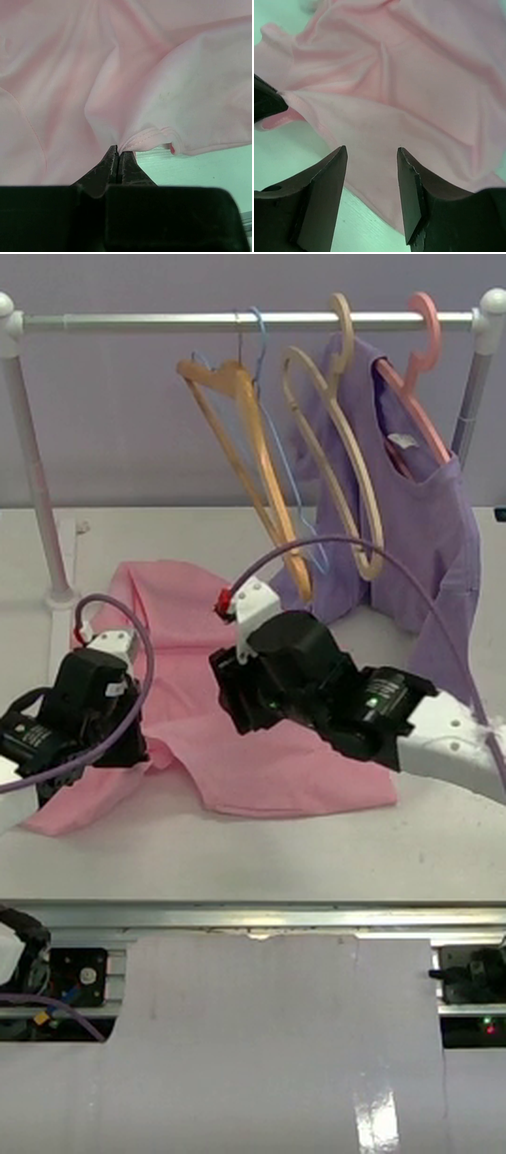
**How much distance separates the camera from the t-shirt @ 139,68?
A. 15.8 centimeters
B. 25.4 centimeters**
B

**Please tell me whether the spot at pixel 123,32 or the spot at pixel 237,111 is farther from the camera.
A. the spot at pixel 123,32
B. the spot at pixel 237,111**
B

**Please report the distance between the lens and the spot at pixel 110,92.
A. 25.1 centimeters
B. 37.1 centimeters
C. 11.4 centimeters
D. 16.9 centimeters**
A

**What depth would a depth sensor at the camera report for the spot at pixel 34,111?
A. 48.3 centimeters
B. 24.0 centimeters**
B

